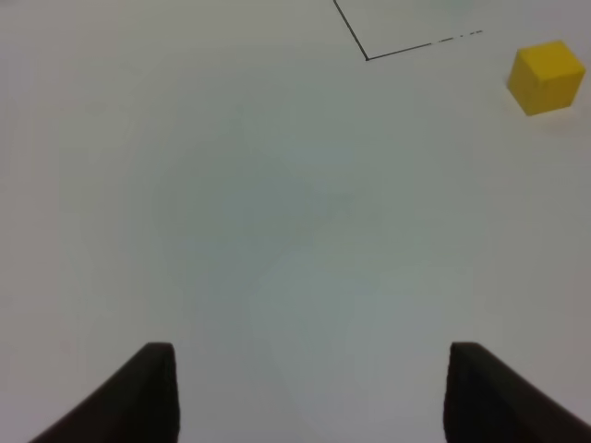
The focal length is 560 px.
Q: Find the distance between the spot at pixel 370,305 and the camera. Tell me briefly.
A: About 38.6 centimetres.
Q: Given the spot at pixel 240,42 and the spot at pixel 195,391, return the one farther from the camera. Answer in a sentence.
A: The spot at pixel 240,42 sits farther back.
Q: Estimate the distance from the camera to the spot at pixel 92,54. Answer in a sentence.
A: That's 54.4 centimetres.
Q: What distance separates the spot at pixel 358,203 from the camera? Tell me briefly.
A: Roughly 43.5 centimetres from the viewpoint.
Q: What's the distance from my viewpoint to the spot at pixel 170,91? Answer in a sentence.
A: It's 51.3 centimetres away.
